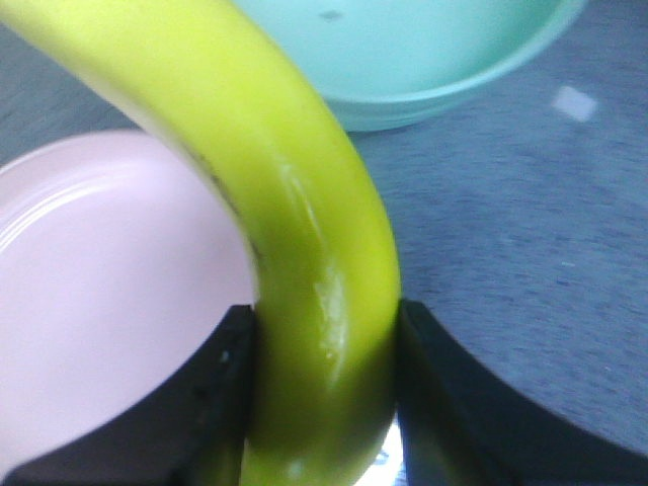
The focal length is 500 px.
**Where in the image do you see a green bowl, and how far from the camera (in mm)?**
(405, 61), 300 millimetres

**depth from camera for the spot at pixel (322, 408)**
Close to 101 millimetres.

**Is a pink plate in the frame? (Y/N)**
Y

